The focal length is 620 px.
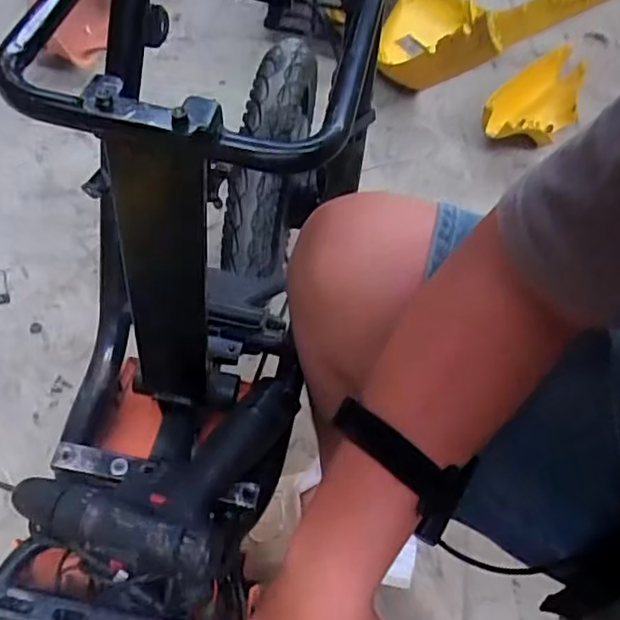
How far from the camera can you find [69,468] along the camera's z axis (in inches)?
22.46

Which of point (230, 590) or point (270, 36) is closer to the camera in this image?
point (230, 590)

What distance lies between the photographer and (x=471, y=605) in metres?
0.800

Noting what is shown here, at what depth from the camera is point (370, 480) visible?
0.368 meters

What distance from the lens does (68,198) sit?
1172mm

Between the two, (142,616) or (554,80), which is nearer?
(142,616)

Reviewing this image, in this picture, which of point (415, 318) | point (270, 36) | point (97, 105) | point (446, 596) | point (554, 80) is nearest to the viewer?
point (97, 105)

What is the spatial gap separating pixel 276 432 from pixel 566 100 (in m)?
1.071

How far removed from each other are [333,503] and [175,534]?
0.182 metres

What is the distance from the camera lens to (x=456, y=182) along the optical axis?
4.066 ft

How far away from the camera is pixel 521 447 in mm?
448

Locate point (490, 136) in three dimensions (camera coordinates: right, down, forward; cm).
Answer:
(37.4, -35.8, 127.2)

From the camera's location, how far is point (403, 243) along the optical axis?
0.461 metres

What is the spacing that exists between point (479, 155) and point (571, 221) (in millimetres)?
1095

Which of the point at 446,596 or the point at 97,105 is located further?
the point at 446,596

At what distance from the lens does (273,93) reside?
729mm

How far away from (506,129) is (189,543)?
3.445ft

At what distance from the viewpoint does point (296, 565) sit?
387 mm

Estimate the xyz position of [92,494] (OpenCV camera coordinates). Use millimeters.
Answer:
(-183, 156, 537)

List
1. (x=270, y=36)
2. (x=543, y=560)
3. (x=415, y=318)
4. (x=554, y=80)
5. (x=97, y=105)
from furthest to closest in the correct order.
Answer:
(x=270, y=36)
(x=554, y=80)
(x=543, y=560)
(x=415, y=318)
(x=97, y=105)

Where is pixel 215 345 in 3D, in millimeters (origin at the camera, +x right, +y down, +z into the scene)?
(-93, 35, 617)

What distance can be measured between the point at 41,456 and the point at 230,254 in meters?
0.420

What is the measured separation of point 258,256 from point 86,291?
0.392m
